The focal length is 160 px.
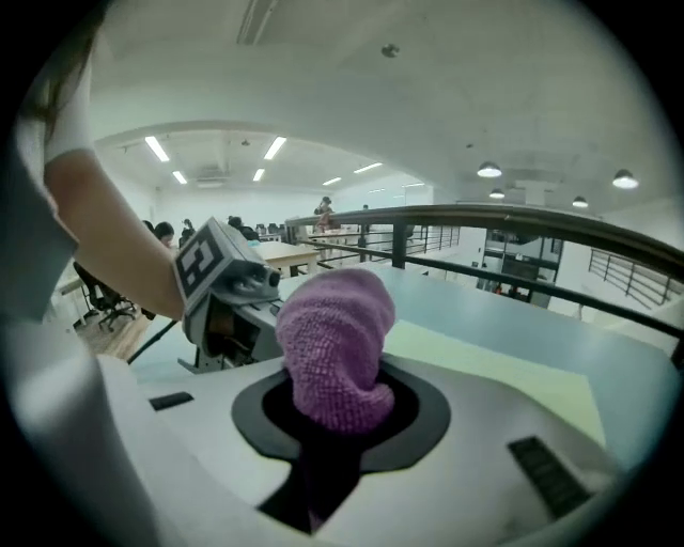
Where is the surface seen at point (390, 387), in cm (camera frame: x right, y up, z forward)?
(2.5, -6.0, 6.9)

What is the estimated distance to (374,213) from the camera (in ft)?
2.613

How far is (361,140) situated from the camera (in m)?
2.261

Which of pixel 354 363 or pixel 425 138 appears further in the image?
pixel 425 138

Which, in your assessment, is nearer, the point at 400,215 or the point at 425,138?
the point at 400,215

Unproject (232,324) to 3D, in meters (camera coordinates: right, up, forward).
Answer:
(-0.098, -0.050, 0.124)

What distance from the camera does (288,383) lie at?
0.065m

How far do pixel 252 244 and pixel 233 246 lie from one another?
1780 mm

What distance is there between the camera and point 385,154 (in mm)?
2611

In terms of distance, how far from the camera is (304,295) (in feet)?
0.261

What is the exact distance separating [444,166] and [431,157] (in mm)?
690

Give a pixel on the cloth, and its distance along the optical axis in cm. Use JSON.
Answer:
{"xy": [337, 342], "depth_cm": 6.5}

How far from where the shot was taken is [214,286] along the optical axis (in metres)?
0.120

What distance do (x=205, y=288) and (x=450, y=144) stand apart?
4.814m

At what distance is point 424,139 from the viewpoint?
2.703m

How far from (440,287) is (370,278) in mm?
451

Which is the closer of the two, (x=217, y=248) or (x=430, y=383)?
(x=430, y=383)

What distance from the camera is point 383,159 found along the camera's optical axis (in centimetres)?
266.6

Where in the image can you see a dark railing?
[513, 224]
